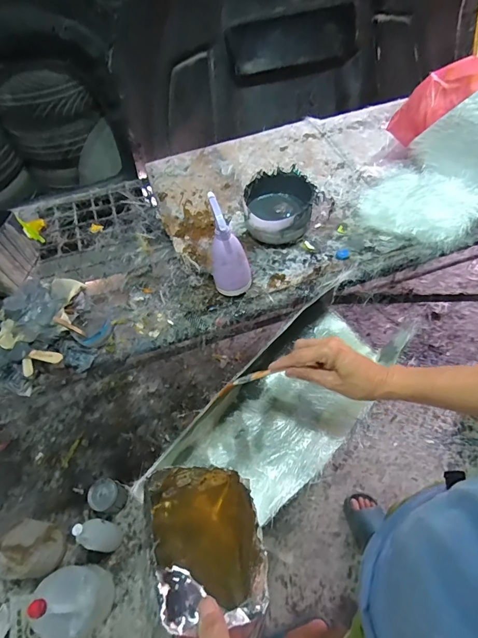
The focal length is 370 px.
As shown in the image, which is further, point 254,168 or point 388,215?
point 254,168

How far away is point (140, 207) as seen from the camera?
1.04 metres

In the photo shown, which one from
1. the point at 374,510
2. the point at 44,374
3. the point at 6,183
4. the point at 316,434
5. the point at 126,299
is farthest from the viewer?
the point at 6,183

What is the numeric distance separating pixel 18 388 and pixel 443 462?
4.380 feet

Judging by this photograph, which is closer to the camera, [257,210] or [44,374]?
[44,374]

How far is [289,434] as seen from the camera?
56.2cm

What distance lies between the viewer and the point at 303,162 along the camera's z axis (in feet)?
3.56

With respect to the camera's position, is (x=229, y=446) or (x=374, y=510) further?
(x=374, y=510)

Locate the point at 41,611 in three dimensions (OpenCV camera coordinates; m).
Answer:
(-0.477, 0.705, 0.892)

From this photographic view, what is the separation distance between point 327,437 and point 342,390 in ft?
0.39

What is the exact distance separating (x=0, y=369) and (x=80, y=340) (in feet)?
0.57

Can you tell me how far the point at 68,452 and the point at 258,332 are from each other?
88.0 centimetres

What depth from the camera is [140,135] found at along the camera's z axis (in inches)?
59.00

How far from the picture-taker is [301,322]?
595 mm

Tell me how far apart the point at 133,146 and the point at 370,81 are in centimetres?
108.7

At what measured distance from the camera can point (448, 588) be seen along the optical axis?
301 millimetres

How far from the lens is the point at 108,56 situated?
1.28 metres

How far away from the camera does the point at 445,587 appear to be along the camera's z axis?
0.31 m

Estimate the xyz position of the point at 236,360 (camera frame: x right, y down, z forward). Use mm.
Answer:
(-10, 177, 1564)

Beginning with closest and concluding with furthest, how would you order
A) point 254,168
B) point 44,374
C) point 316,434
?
1. point 316,434
2. point 44,374
3. point 254,168

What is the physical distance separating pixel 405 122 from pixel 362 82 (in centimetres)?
88.4

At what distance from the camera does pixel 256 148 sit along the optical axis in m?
1.13

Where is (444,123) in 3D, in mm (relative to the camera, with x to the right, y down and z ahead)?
(513, -490, 925)
